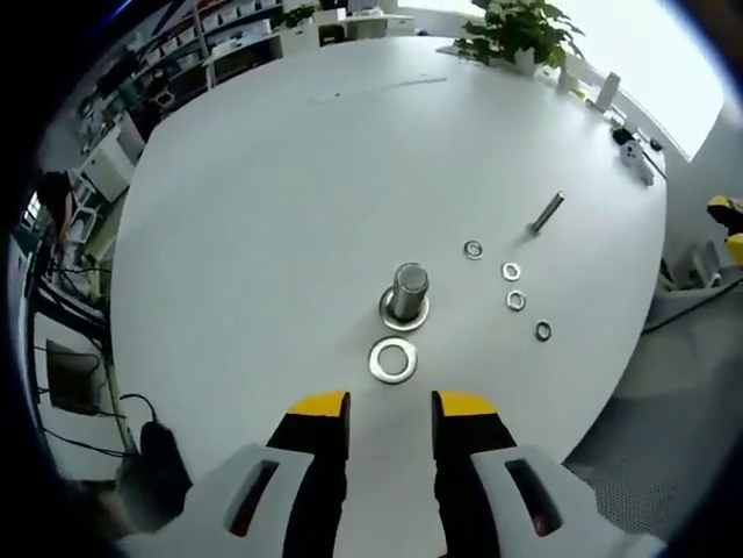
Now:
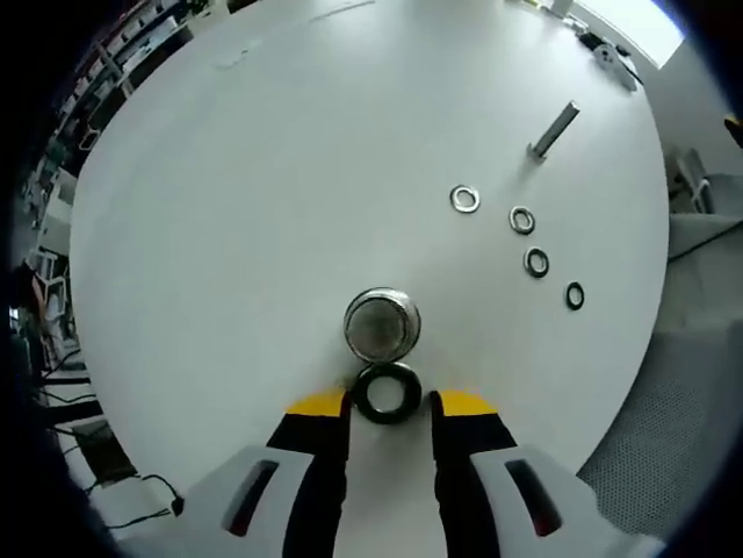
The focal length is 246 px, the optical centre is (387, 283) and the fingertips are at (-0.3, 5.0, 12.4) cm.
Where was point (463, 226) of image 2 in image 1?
[469, 267]
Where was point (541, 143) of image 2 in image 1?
[538, 221]
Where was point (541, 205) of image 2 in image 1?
[529, 265]
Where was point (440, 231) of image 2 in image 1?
[453, 267]
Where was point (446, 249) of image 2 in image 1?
[454, 278]
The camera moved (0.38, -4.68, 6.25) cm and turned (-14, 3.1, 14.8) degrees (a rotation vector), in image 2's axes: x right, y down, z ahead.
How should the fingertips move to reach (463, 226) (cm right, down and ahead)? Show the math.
Match in image 1: (469, 267)
Lens distortion: small
With the camera's turn undone = (469, 267) rotated by (14, -3.1, -14.8) degrees = (444, 186)
Parallax in y = 186 - 226 = -40 px
Pixels from centre = 186 - 283 = -97 px
Depth = (focal length * move down - pixels from centre * move ahead) / parallax = (246 * (-4.68) - (-97) * 6.25) / (-40) = (-1151.28 - (-606.25)) / (-40) = -545.03 / (-40) = 13.6 cm
Right of the camera ~ 4.5 cm
Down from the camera ~ -3.3 cm
Offset = (right, down, depth) - fingertips = (4.5, -3.3, 13.6) - (-0.3, 5.0, 12.4) = (4.8, -8.3, 1.2) cm
Would the fingertips close on that exact spot? no
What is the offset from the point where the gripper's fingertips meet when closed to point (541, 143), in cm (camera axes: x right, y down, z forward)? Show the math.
Match in image 1: (538, 221)
Lens distortion: too large to triangulate
Depth by eye ~ 13.1 cm
Right of the camera ~ 11.2 cm
Down from the camera ~ -10.2 cm
Offset = (right, down, depth) - fingertips = (11.2, -10.2, 13.1) - (-0.3, 5.0, 12.4) = (11.5, -15.2, 0.7) cm
Would the fingertips close on that exact spot? no
